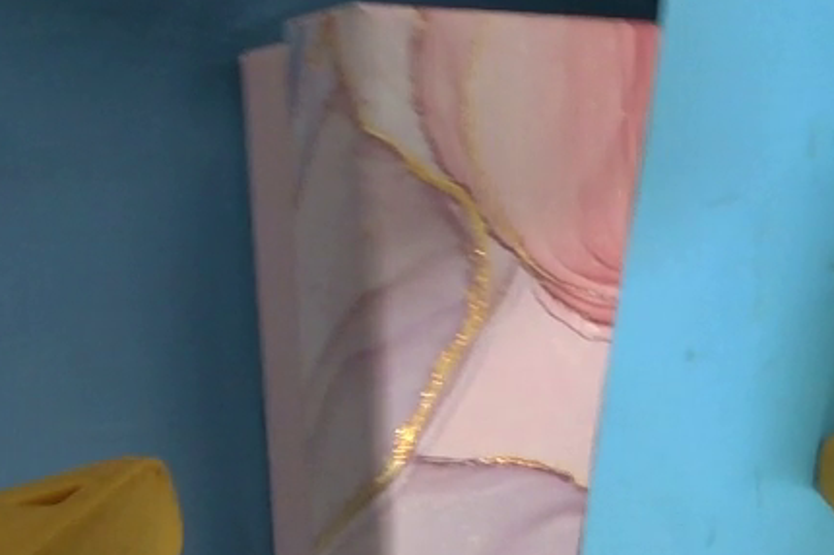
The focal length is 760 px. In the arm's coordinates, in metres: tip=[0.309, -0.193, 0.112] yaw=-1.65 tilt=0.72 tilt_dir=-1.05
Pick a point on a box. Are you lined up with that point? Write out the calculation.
Box: pixel (450, 389)
Where the gripper would land, going straight down: (421, 421)
Offset right in the picture ≈ 0.006 m
Offset up in the picture ≈ 0.003 m
Picture right, in the arm's axes = (cos(yaw), sin(yaw)) = (cos(-1.65), sin(-1.65)) = (-0.079, -0.997)
Picture up, in the arm's axes = (-sin(yaw), cos(yaw)) = (0.997, -0.079)
Move = offset right × picture right + offset up × picture up = 0.006 × (-0.079, -0.997) + 0.003 × (0.997, -0.079) = (0.003, -0.006) m
Target = tip + move = (0.309, -0.193) + (0.003, -0.006) = (0.312, -0.199) m
Length of the move = √(0.003² + (-0.006)²) = 0.007 m
Lined up (within 0.02 m)? 0.007 < 0.02, so yes
